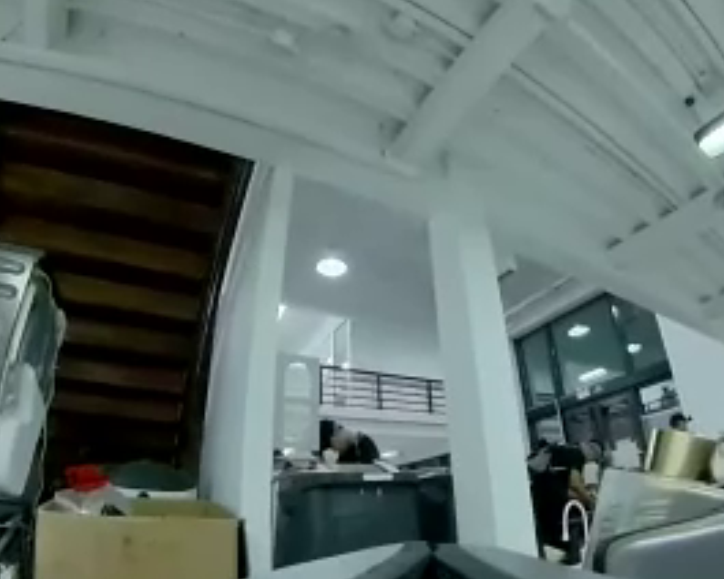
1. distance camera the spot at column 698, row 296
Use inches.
That's 131.9 in.
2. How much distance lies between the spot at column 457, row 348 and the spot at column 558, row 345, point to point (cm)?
The distance is about 360.5 cm.
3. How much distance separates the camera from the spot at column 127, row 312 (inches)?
Close to 90.7 in.
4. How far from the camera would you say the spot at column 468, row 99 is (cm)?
Around 170.7 cm.
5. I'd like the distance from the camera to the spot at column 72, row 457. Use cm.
Approximately 242.3 cm.
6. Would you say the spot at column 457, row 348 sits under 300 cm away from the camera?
yes
